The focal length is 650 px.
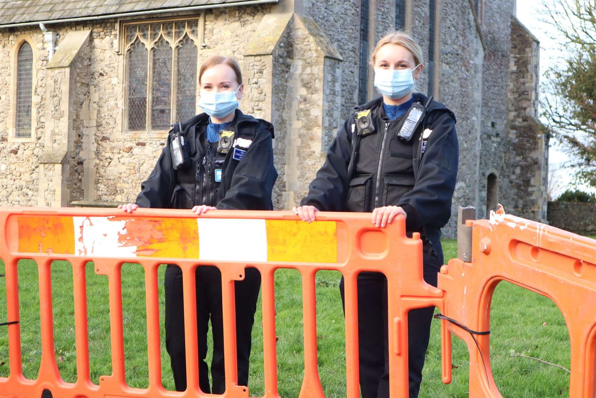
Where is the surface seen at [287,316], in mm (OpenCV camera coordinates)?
(-107, 1155, 6453)

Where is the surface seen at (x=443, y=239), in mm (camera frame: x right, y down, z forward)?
(4112, 1138, 18438)

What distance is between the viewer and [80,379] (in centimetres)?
352

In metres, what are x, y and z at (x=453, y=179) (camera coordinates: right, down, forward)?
(0.76, -0.10, 3.21)

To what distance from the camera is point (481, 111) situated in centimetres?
2327

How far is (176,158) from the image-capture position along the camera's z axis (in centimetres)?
374

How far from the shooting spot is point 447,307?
296 cm

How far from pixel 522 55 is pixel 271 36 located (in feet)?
51.0

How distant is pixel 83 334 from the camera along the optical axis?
140 inches

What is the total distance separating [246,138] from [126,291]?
4489mm

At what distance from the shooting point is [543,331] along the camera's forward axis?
5.97 m

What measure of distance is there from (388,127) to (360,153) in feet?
0.64

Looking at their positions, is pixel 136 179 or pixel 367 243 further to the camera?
pixel 136 179

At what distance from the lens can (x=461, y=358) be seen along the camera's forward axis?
5.12 meters

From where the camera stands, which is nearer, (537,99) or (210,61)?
(210,61)

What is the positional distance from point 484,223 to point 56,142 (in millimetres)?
15618

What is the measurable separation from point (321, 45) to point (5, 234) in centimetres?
1134

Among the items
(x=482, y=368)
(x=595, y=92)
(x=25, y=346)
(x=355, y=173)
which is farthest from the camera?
(x=595, y=92)

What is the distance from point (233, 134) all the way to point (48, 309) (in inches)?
56.0

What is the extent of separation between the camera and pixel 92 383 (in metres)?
3.55

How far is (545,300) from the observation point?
25.1 ft

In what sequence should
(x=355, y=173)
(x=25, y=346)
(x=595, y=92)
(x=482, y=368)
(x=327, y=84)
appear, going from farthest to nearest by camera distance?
(x=595, y=92)
(x=327, y=84)
(x=25, y=346)
(x=355, y=173)
(x=482, y=368)
